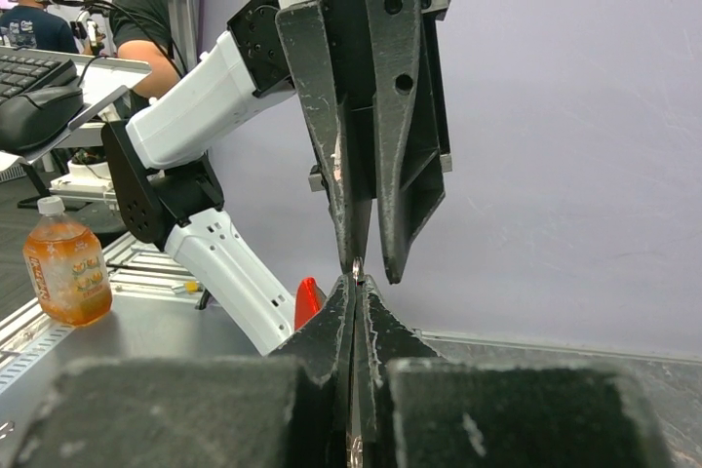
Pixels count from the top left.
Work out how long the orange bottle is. 20.2cm.
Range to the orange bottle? 60.4cm.
